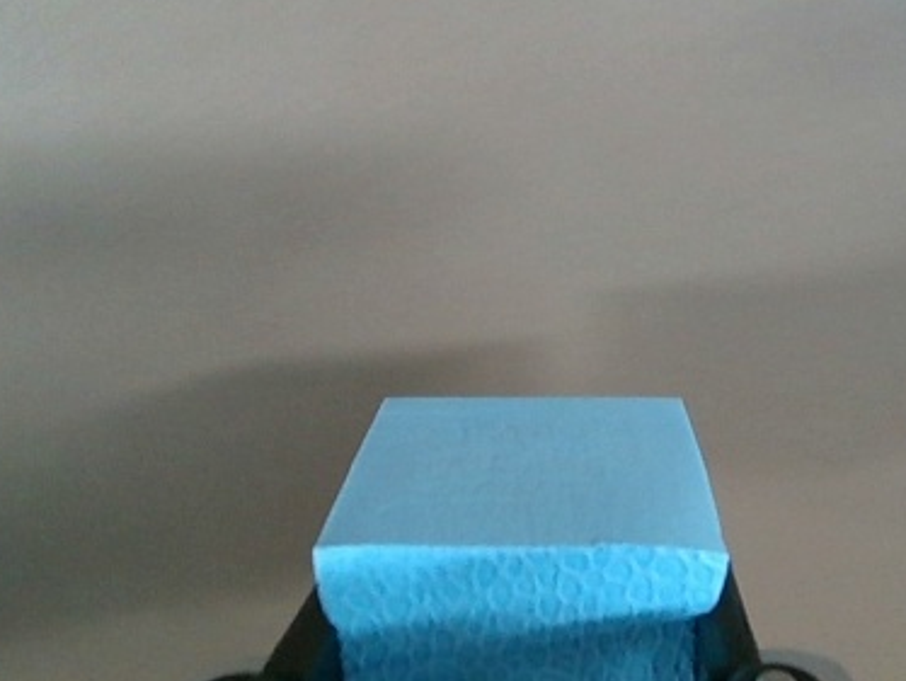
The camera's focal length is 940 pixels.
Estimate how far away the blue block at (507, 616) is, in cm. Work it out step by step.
Actual size ≈ 5.3 cm
Edges: (330, 616), (698, 616)
Apparent size = 698 − 330 = 368 px
Distance from the camera = focal length × actual size ÷ apparent size = 940 × 5.3 ÷ 368 = 13.5 cm
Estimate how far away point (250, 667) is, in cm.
29.6
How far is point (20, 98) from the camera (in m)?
0.243
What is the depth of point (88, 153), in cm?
24.9
